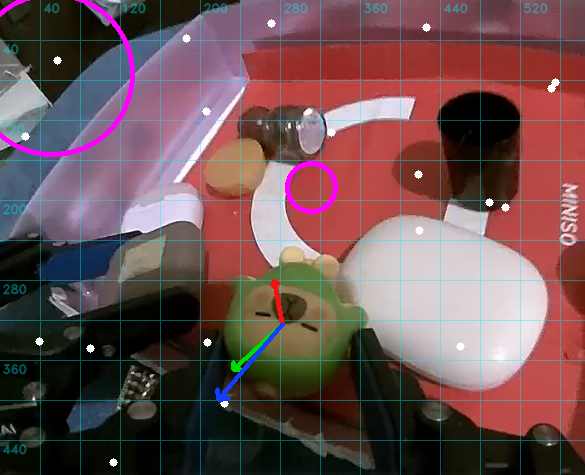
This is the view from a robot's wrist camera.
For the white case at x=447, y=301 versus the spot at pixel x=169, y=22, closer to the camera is the white case at x=447, y=301.
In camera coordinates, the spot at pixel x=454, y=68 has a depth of 205 millimetres.
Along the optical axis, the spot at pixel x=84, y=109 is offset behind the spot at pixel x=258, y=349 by 322 millimetres.
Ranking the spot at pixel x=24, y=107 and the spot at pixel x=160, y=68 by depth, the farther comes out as the spot at pixel x=24, y=107.
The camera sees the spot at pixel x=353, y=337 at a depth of 112 millimetres.
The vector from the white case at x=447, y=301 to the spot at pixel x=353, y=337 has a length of 37 millimetres.
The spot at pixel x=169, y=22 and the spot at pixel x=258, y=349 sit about 1166 millimetres from each other.
